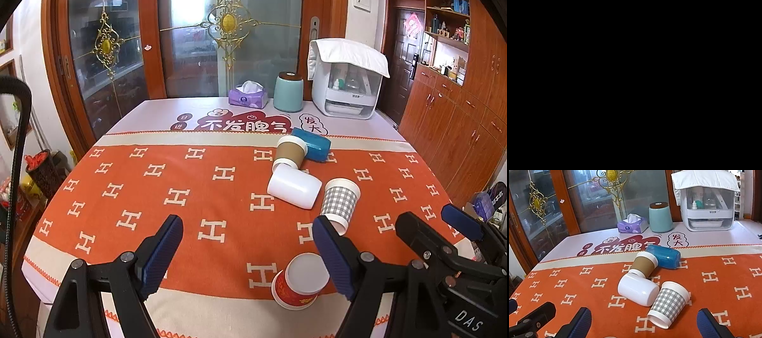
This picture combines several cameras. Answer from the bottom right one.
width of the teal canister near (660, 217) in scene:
10.8 cm
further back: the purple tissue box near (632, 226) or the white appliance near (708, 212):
The purple tissue box
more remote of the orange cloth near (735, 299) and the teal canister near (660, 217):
The teal canister
